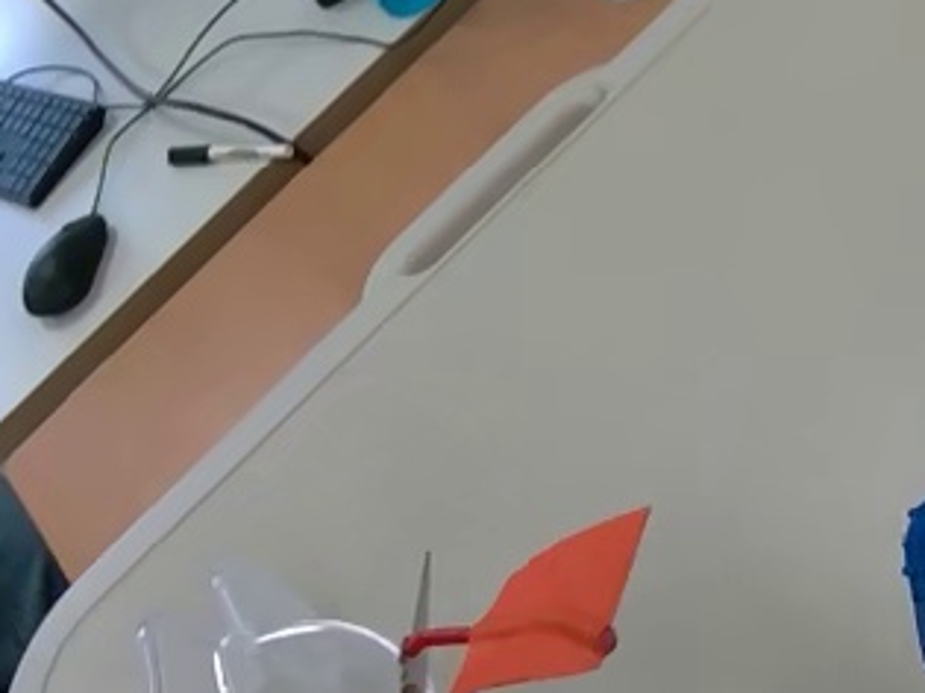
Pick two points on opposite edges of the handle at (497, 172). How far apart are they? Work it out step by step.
True size ≈ 12.7 cm
Edges: (367, 298), (604, 71)
Apparent size = √((604 − 367)² + (298 − 71)²) = 328 px
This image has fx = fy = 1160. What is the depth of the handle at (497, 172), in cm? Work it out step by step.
Depth = focal length × true size ÷ apparent size = 1160 × 12.7 ÷ 328 = 44.9 cm
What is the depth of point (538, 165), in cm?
41.9
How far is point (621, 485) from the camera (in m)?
0.338
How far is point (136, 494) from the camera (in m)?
0.775
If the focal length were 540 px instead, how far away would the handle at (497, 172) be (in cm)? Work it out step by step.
Depth = focal length × true size ÷ apparent size = 540 × 12.7 ÷ 328 = 20.9 cm
